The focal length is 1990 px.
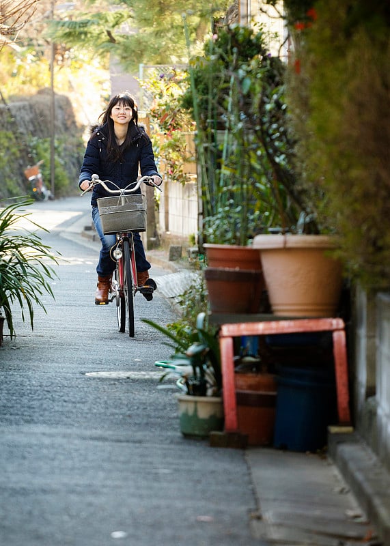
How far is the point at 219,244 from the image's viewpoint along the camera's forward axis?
36.3 feet

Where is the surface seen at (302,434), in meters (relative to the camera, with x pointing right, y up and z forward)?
(0.55, -0.84, 10.30)

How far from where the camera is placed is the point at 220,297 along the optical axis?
10445 millimetres

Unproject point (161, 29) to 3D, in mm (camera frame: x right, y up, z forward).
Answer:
(-780, 5689, 46437)

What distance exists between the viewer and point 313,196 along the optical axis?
10227 mm

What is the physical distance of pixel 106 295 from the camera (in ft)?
60.1

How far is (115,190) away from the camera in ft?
56.8

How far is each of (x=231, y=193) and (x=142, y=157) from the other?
4.96m

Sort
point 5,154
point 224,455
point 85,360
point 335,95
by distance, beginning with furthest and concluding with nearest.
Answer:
point 5,154 → point 85,360 → point 224,455 → point 335,95

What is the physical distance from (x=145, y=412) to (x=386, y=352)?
3.34 meters

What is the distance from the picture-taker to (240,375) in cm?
1063

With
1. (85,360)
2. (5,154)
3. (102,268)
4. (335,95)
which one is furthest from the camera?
(5,154)

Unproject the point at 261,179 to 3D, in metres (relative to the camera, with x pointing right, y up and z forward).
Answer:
(0.37, 0.52, 11.10)

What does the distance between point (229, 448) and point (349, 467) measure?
1461 millimetres

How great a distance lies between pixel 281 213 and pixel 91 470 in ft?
6.91

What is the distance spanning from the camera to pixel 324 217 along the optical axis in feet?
33.8

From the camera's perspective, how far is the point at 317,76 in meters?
8.45

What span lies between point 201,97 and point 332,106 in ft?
15.0

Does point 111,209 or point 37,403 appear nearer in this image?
point 37,403

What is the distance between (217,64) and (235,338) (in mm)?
1679

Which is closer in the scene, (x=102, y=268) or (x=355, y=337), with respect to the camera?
(x=355, y=337)

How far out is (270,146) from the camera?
421 inches
